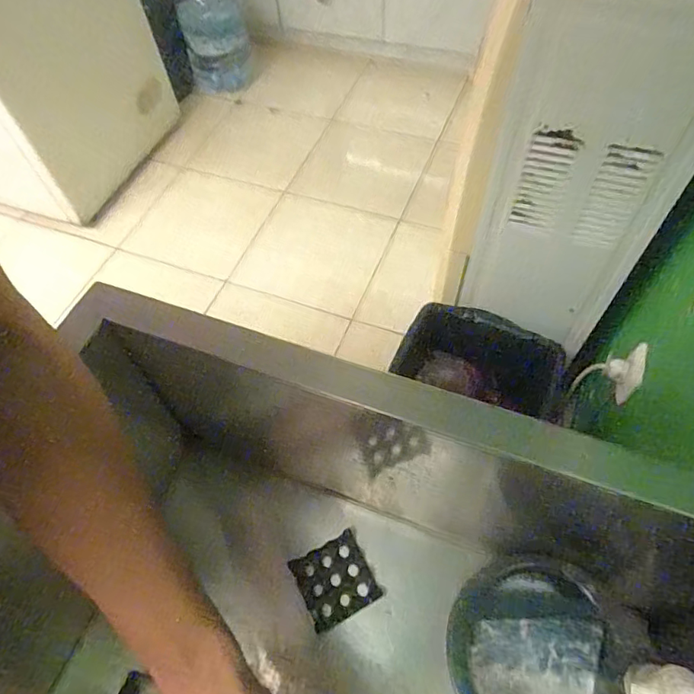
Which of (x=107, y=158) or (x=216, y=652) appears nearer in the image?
(x=216, y=652)

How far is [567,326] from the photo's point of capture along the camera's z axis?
981 millimetres

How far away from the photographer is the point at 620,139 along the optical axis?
0.654 meters

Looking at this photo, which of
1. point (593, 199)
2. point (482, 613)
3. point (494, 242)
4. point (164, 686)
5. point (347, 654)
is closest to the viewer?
point (164, 686)

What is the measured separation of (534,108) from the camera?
2.427 feet

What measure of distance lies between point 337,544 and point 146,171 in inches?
64.33

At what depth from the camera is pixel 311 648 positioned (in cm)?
48.9

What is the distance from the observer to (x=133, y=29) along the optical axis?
1.614m

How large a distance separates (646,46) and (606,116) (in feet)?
0.261

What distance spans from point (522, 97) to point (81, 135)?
4.844ft

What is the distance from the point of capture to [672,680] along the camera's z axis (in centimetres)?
33.5

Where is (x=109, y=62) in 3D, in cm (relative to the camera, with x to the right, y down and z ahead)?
(-76.4, -91.3, 163.1)

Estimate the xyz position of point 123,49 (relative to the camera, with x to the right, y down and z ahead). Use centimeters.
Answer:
(-72.0, -95.5, 163.3)

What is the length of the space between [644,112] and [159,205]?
155.3cm

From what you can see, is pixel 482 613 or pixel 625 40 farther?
pixel 625 40

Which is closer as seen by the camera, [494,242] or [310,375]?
[310,375]

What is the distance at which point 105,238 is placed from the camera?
1.695 m

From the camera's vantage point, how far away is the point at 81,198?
172.0 centimetres

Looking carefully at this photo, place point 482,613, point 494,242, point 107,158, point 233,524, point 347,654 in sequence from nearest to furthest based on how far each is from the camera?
1. point 482,613
2. point 347,654
3. point 233,524
4. point 494,242
5. point 107,158

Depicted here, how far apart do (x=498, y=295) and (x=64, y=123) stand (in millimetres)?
1429

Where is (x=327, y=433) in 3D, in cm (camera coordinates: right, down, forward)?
(-2.2, 9.7, 58.1)

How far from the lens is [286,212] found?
69.73 inches

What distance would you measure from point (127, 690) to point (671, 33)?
86.0cm
